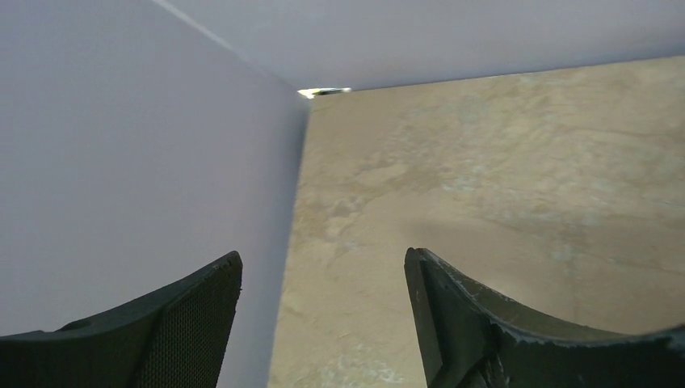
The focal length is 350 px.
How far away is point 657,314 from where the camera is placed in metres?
0.182

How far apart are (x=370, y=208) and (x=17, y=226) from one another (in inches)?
8.69

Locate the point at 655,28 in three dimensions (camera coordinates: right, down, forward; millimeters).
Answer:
(165, -89, 185)

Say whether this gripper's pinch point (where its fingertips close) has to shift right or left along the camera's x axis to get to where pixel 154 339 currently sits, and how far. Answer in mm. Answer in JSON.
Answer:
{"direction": "left", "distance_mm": 35}

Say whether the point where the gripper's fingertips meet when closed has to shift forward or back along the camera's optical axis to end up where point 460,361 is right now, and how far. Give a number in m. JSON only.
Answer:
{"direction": "back", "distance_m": 0.064}

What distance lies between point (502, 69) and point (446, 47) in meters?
0.047

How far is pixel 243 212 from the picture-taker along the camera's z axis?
30.8cm

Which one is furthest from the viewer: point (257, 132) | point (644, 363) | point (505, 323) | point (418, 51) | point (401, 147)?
point (257, 132)

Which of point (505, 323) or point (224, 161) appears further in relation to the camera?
point (224, 161)

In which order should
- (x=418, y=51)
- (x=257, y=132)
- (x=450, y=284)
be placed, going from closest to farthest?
(x=450, y=284) → (x=418, y=51) → (x=257, y=132)

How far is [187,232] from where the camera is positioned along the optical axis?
0.266 meters

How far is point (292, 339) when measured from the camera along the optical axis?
0.307 metres

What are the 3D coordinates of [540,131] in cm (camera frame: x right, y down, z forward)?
(12.7, -4.2, 22.6)

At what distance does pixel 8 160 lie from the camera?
0.181 meters

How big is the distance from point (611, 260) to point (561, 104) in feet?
0.327

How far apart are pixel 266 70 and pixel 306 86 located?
0.133 feet

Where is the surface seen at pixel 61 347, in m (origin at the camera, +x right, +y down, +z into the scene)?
(-0.042, 0.022, 0.051)

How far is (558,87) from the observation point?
0.739ft

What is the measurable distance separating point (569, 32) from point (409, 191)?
0.140 meters

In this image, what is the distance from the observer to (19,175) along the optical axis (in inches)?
7.29

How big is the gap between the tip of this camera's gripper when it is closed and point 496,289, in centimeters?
13.5

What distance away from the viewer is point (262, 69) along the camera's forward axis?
0.315m

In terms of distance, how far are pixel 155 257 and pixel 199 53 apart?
0.155 metres

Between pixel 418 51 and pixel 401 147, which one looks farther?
pixel 401 147

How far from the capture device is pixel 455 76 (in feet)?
0.879

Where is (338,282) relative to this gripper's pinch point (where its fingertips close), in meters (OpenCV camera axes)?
(0.000, 0.048, 0.143)

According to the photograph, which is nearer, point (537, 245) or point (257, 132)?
point (537, 245)
